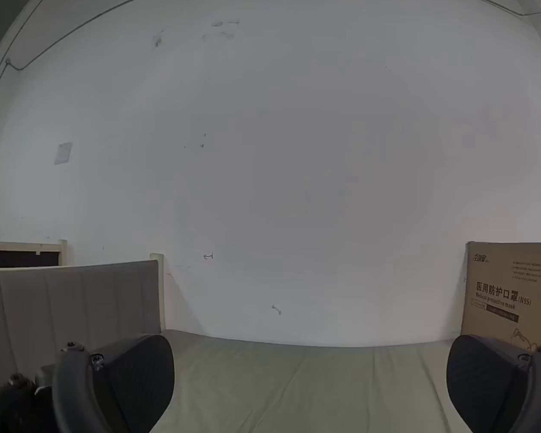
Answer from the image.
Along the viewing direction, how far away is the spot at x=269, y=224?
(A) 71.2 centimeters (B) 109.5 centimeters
B
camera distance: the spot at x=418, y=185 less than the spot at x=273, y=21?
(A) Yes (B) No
A
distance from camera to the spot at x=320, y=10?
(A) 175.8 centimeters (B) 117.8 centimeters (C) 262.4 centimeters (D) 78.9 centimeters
B
